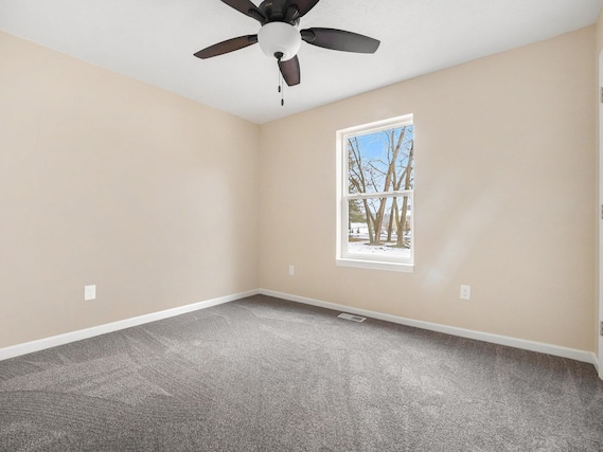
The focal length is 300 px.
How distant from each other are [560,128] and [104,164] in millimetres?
3813

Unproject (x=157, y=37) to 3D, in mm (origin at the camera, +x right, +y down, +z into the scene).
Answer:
(-1105, -1449, 2344)

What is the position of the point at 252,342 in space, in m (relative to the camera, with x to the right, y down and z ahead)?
(-0.42, 1.00, 2.60)

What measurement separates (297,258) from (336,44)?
260 centimetres

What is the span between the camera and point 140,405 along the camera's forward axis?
1702mm

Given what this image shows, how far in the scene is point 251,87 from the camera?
3177mm

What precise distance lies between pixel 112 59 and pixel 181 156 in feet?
3.47

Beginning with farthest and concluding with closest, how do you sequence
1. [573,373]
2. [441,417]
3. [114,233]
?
[114,233], [573,373], [441,417]

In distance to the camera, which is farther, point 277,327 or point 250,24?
point 277,327

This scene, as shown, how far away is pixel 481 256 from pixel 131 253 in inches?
129

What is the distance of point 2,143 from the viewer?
7.53ft

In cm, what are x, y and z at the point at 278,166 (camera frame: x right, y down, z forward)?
(-32, -81, 414)

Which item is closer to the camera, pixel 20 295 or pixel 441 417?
pixel 441 417

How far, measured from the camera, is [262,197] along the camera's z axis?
4.34 metres

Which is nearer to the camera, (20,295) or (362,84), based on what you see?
(20,295)

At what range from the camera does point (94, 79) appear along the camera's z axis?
9.06ft

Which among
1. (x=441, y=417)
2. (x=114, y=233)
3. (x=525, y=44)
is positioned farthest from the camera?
(x=114, y=233)

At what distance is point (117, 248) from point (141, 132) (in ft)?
3.87

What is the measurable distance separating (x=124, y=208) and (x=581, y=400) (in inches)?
147

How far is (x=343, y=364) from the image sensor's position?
218 cm

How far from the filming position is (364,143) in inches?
138

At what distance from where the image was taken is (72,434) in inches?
58.0

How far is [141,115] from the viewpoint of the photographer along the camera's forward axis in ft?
10.2
